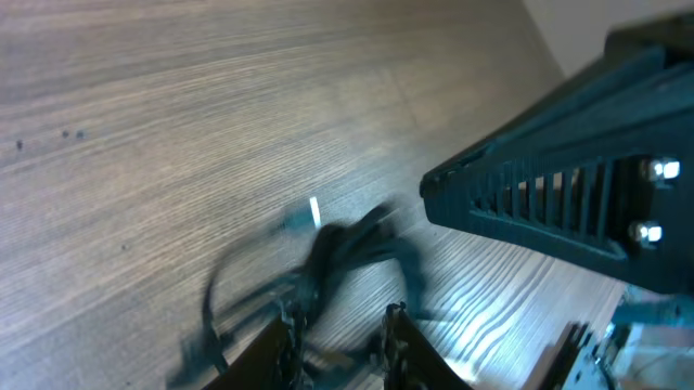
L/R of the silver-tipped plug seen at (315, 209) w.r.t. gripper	left
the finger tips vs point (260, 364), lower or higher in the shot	higher
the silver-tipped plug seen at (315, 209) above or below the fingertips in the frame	above
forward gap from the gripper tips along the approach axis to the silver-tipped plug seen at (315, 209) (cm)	23.1
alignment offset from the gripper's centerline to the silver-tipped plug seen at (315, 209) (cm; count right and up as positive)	(-3.2, -9.0)
